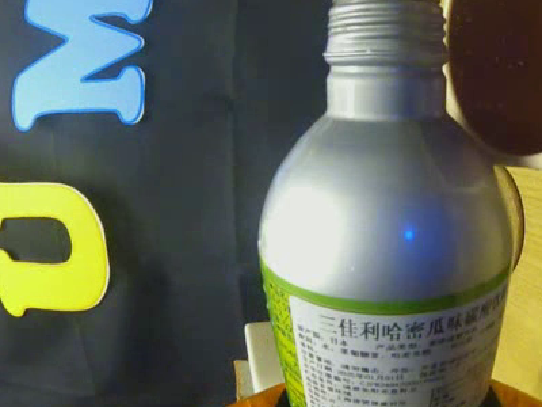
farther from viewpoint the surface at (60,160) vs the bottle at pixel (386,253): The surface at (60,160)
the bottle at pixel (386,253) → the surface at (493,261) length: 2.7 cm
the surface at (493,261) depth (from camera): 8.9 cm
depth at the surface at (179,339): 83.4 cm
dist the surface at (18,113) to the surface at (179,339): 59.9 cm
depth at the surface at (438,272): 8.4 cm
